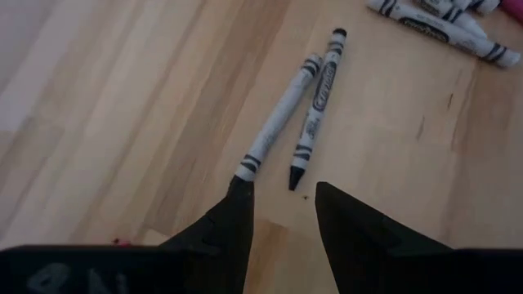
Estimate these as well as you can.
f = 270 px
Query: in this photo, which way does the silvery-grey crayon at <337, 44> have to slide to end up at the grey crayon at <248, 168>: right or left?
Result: Left.
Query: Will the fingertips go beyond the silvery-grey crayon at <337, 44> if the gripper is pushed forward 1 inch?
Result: Nope.
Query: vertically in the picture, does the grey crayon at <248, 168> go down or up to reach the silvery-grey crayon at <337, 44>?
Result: Up.
